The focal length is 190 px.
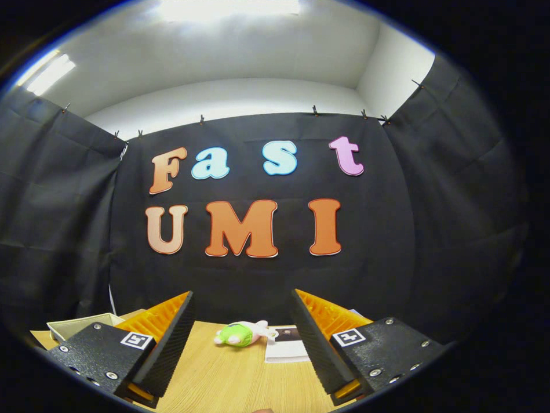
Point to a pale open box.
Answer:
[79, 327]

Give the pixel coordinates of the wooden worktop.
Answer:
(226,380)

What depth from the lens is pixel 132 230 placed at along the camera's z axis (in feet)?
3.100

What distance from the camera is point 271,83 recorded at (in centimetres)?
171.9

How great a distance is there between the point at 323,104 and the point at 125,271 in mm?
2340

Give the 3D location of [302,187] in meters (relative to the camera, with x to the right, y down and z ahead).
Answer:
(0.142, -0.111, 0.973)

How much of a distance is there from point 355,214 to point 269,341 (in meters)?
0.762

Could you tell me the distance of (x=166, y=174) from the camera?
1047mm

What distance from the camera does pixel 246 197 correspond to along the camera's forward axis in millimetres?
970

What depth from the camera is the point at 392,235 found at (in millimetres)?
872

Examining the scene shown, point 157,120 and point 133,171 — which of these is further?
point 157,120

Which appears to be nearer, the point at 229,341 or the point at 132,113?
the point at 229,341

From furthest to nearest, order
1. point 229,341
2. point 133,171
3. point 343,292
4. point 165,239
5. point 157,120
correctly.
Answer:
point 157,120 → point 133,171 → point 165,239 → point 343,292 → point 229,341

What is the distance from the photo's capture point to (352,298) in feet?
2.595

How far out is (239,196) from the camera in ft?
3.191

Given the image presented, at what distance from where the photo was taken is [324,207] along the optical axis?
938 mm

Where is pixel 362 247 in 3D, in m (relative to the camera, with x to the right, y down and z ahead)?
(0.447, 0.229, 0.866)

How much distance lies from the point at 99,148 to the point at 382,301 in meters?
2.196

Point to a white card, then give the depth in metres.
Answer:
[286,344], 0.459 metres

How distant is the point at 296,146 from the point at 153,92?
7.360ft
